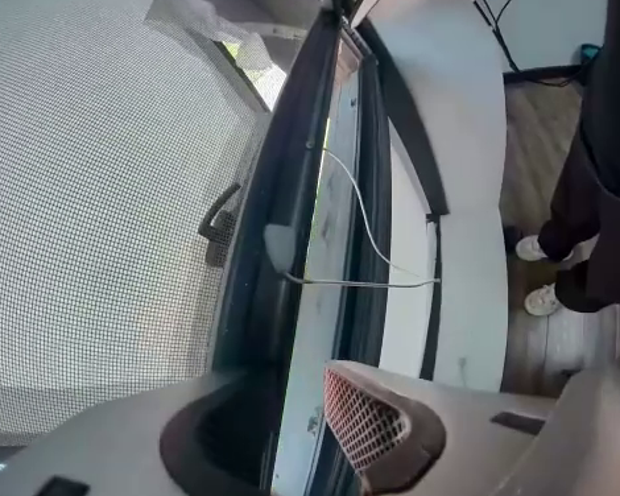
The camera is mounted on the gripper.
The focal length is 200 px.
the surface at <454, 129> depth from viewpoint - 18.8 in.
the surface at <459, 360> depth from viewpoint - 25.5 in.
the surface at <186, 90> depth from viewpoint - 12.0 in.
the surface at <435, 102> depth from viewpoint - 16.4 in.
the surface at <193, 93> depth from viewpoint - 12.6 in.
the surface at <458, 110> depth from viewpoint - 16.4 in.
